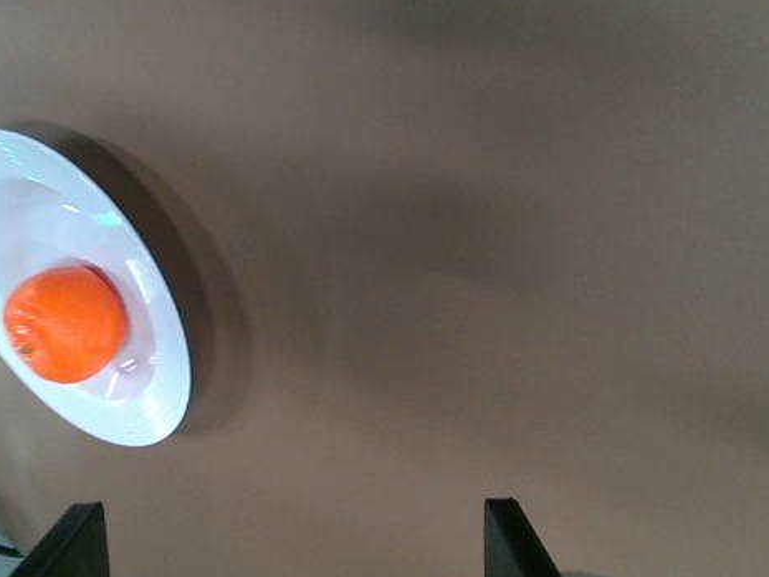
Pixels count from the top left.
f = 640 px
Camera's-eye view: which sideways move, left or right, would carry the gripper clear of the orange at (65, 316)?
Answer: right
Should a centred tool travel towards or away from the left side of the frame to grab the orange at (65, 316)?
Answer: towards
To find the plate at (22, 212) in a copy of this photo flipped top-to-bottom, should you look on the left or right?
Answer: left
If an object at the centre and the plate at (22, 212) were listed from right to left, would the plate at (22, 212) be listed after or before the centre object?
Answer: after
